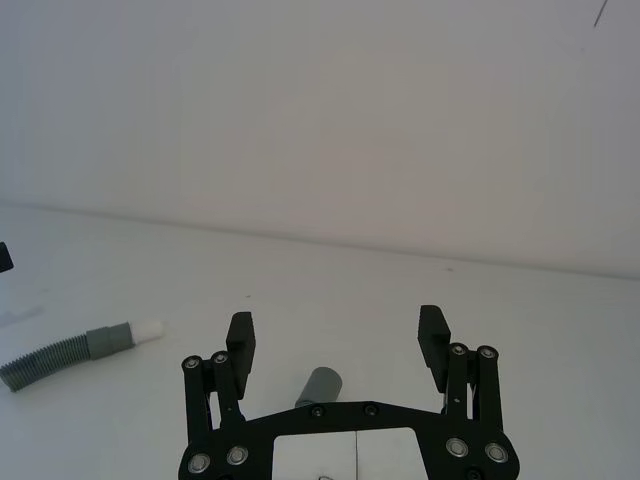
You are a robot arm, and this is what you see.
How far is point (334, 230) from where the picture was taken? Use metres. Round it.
Measured from the camera, point (334, 230) is 0.62 metres away.
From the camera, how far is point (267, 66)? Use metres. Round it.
From the lens, point (267, 66) is about 0.52 metres away.
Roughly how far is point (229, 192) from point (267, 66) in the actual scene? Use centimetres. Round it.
The Euclidean distance from point (229, 192) to point (267, 66) measures 20 centimetres.
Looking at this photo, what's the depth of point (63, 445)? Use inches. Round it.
Point (63, 445) lies at roughly 12 inches from the camera.
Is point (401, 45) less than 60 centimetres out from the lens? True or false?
true
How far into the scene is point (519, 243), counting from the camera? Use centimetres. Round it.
Looking through the camera, point (519, 243) is about 58 centimetres away.
